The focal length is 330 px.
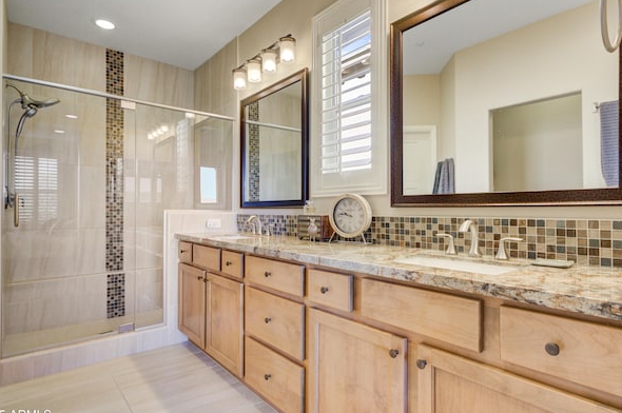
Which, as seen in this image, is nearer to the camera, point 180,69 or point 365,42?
point 365,42

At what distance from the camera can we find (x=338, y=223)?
197 cm

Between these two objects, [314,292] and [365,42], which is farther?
[365,42]

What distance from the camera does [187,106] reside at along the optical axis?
151 inches

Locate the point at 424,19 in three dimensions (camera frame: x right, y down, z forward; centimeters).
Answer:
(56, -92, 164)

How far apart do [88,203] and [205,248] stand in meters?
1.35

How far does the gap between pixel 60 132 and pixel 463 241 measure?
122 inches

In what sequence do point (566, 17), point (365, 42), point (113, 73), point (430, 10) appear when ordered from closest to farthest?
point (566, 17) < point (430, 10) < point (365, 42) < point (113, 73)

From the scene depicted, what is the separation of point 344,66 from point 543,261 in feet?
5.00

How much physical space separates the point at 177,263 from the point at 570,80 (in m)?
2.70

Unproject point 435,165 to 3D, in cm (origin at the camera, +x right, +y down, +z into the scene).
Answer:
(60, -19, 159)

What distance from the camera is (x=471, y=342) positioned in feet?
2.90

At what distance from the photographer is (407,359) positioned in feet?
3.44

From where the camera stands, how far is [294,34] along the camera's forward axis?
2473 millimetres

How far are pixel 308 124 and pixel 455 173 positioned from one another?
1.13 meters

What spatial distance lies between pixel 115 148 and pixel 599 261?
336 cm

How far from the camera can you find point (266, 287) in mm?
1663

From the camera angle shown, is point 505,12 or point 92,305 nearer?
point 505,12

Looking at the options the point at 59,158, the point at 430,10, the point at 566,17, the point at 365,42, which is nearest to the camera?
the point at 566,17

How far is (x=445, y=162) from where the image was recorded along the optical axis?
5.11 feet

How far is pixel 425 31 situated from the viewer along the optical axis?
1.64 meters

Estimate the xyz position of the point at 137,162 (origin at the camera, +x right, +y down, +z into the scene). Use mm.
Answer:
(-1508, -380, 2908)

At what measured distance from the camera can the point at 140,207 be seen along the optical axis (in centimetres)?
288
